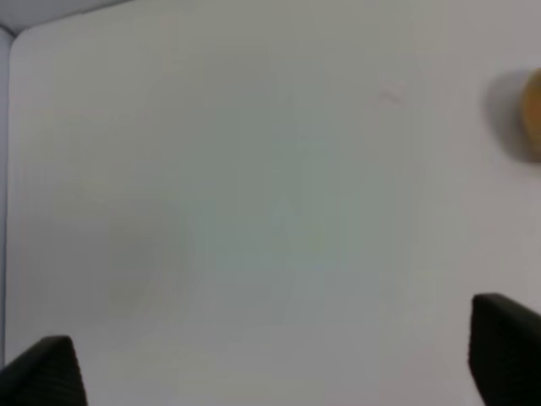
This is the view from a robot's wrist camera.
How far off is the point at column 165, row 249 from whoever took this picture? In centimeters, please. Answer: 46.0cm.
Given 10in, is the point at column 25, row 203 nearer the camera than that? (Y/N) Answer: N.
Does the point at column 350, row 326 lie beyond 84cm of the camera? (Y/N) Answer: N.
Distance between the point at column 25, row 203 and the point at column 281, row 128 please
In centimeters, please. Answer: 26.0cm.
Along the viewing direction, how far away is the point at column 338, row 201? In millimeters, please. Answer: 436mm.
